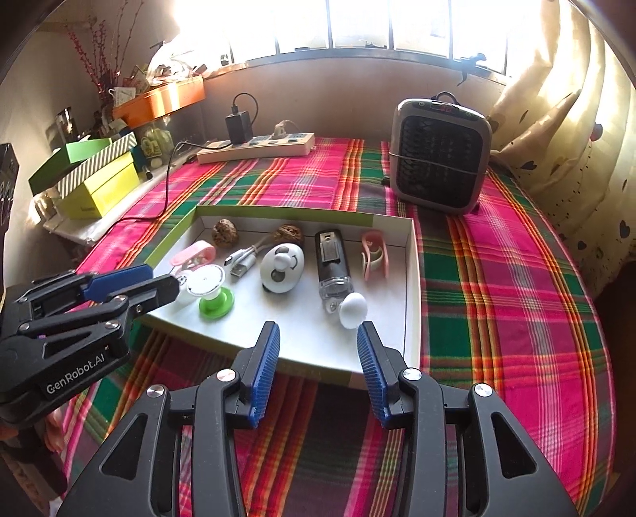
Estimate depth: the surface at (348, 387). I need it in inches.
Around 5.6 in.
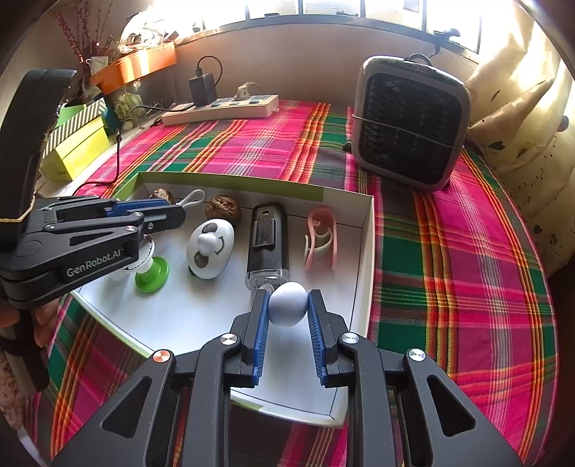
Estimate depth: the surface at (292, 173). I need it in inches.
Around 9.1 in.
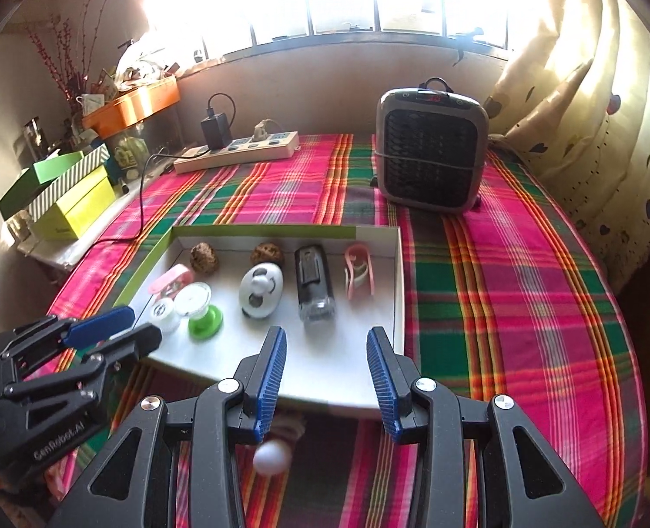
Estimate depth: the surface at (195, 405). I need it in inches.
Around 2.6 in.
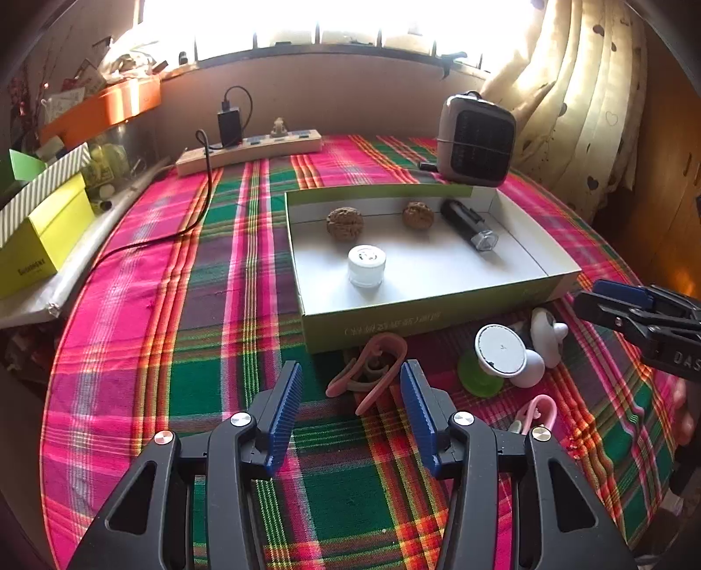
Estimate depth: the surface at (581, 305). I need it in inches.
Around 5.0 in.
